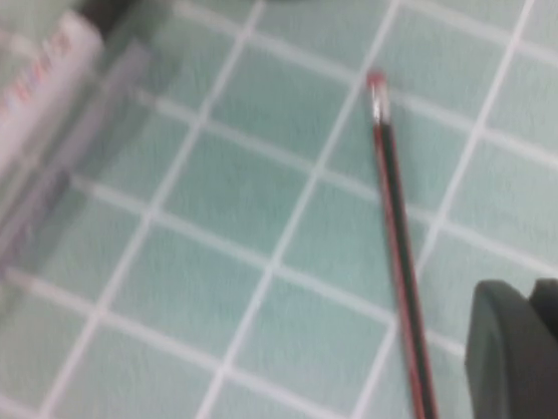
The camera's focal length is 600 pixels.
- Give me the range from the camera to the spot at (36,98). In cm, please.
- Roughly 21.7 centimeters.
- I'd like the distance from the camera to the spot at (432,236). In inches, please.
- Roughly 8.8 inches.
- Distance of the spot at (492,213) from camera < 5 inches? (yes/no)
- No.
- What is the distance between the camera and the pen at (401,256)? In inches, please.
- Roughly 8.7 inches.
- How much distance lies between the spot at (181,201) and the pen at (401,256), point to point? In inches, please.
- Roughly 3.3 inches.
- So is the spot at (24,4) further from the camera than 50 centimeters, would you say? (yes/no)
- No.
